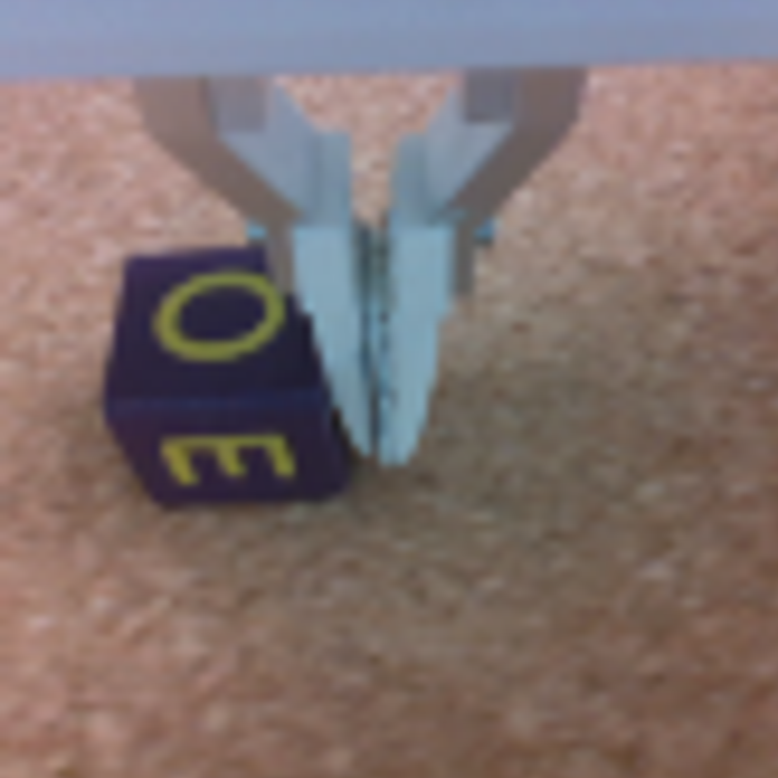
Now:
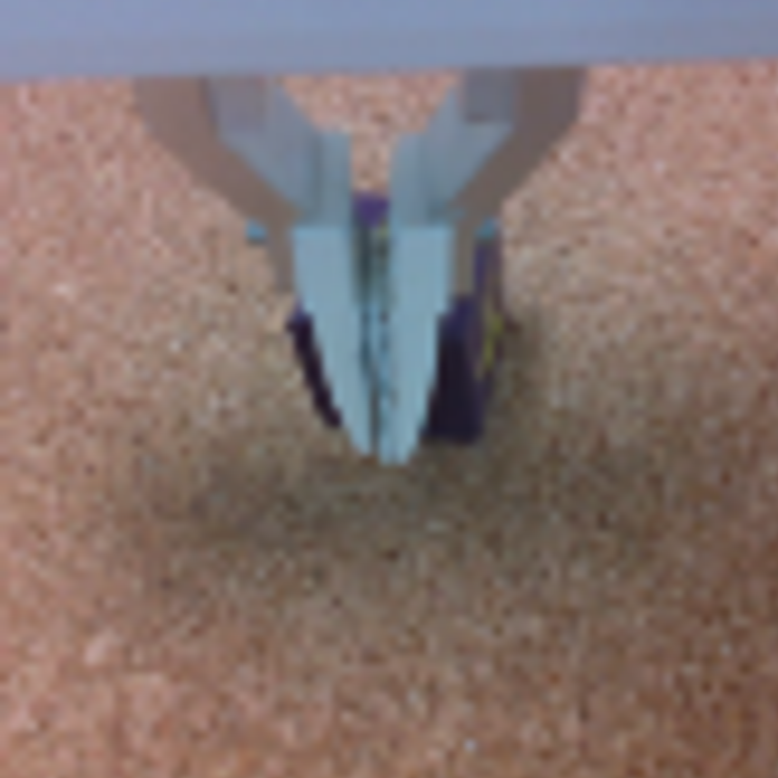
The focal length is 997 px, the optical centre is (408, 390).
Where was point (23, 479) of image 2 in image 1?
out of view
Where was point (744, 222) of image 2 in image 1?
out of view
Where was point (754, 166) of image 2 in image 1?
out of view
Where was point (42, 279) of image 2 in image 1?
out of view
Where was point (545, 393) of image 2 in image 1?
out of view
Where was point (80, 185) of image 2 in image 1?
out of view
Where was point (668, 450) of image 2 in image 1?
out of view
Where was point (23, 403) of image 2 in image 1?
out of view
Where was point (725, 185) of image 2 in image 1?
out of view
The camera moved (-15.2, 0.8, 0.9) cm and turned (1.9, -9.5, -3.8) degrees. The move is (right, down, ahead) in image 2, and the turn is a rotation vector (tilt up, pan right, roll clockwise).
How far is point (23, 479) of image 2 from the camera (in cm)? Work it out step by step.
In image 1: out of view, so can't triangulate
Depth ≈ 21.7 cm
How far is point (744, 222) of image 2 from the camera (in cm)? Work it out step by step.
In image 1: out of view, so can't triangulate
Depth ≈ 23.6 cm
